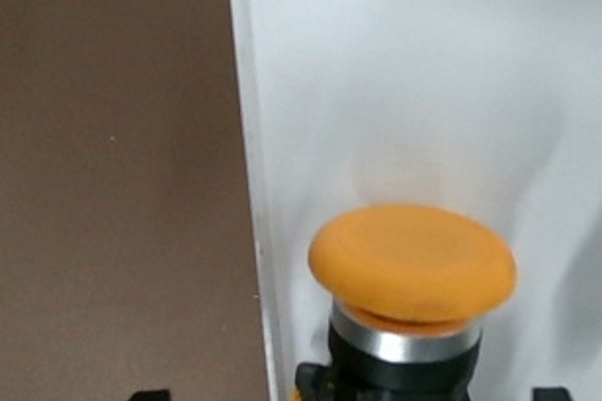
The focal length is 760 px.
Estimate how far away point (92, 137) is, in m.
0.372
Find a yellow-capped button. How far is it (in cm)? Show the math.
Location: (407, 263)
Edges: (309, 264), (515, 264)
Apparent size = 515 − 309 = 206 px
Real size ≈ 3.8 cm
Distance from the camera = focal length × real size ÷ apparent size = 760 × 3.8 ÷ 206 = 14.0 cm
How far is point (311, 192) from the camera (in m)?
0.158
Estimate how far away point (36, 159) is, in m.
0.374
